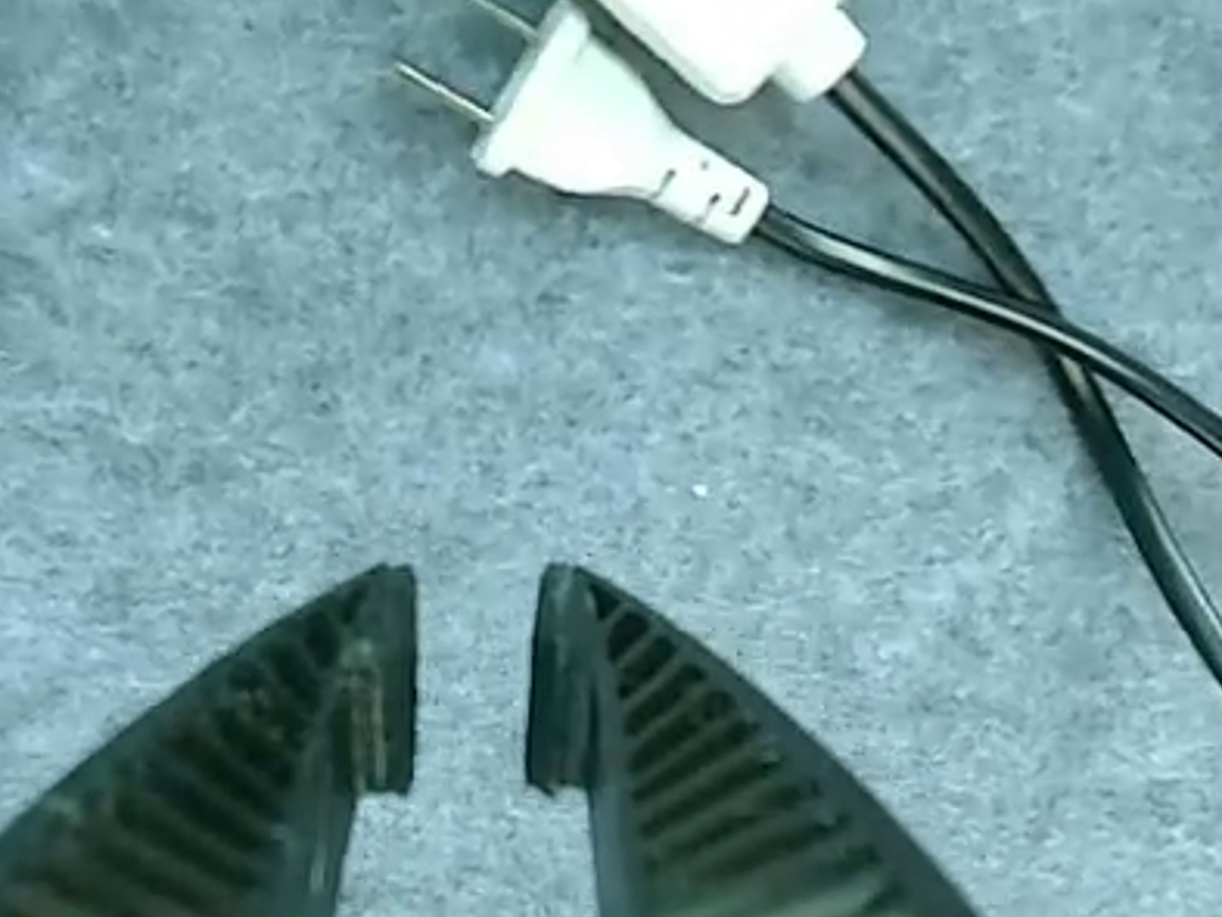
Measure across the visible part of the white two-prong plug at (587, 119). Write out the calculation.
True span ≈ 1.9 cm
Opposite edges: (531, 179), (634, 71)
Span in pixels = sqrt((634 - 531)^2 + (179 - 71)^2) = 149 px
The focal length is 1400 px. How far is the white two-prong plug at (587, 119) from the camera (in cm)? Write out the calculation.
Depth = focal length * true span / span in pixels = 1400 * 1.9 / 149 = 17.9 cm
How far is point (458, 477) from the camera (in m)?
0.21
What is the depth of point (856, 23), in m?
0.19
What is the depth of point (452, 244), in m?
0.20
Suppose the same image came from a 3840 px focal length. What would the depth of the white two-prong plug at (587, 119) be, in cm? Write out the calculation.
Depth = focal length * true span / span in pixels = 3840 * 1.9 / 149 = 49.0 cm
